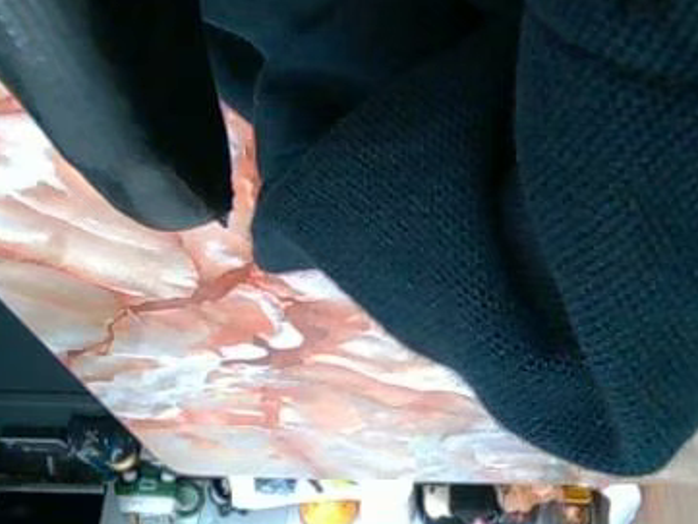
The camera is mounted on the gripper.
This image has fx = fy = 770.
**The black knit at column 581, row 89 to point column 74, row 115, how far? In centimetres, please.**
Around 4.5 cm

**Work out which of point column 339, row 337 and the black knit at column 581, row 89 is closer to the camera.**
The black knit at column 581, row 89

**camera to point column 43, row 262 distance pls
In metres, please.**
Around 0.357 m

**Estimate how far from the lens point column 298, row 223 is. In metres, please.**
Around 0.091 m

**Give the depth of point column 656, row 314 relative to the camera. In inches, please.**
Around 2.6 in

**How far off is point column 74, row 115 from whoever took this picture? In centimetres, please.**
Around 7.2 cm

